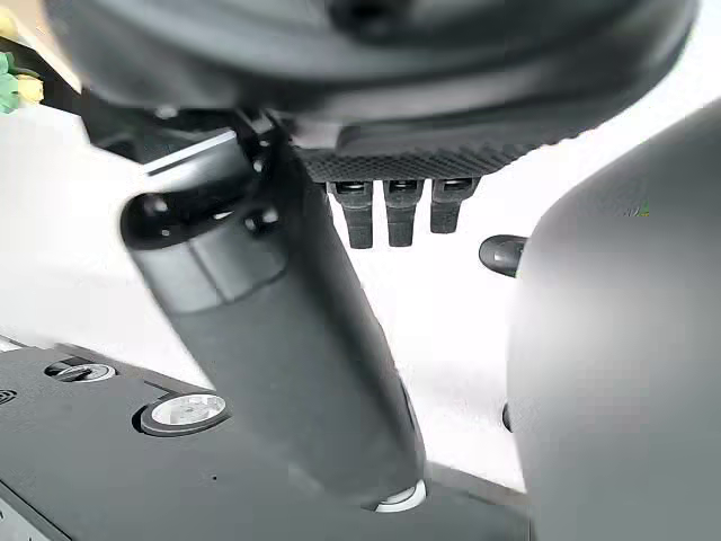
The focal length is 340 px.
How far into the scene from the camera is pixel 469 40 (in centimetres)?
4.3

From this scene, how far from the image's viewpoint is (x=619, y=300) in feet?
0.418

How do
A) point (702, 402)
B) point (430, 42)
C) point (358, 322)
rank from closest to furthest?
point (430, 42), point (358, 322), point (702, 402)

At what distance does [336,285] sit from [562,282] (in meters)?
0.081

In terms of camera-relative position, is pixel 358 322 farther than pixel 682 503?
No

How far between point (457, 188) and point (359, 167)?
0.045 metres

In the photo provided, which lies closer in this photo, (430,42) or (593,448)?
(430,42)

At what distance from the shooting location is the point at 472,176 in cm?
9.5

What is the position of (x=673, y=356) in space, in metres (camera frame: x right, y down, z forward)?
(0.106, 0.026, 0.114)

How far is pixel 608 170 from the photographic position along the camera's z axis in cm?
14.6

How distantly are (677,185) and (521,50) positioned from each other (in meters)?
0.118

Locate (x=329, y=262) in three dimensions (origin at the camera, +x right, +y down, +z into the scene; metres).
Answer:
(-0.005, -0.003, 0.060)

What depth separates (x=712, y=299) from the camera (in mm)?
108

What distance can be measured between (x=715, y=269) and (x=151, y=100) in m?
0.158

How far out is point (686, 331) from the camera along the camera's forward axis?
0.112 metres

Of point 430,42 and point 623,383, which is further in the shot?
point 623,383

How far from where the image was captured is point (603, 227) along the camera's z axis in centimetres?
13.2

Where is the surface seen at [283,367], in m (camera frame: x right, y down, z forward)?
(-0.013, 0.016, 0.060)

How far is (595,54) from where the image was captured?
0.049 meters

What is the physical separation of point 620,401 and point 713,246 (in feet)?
0.198

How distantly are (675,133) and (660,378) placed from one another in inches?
3.55

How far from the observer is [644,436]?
11.8cm

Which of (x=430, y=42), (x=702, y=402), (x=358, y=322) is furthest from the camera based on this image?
(x=702, y=402)
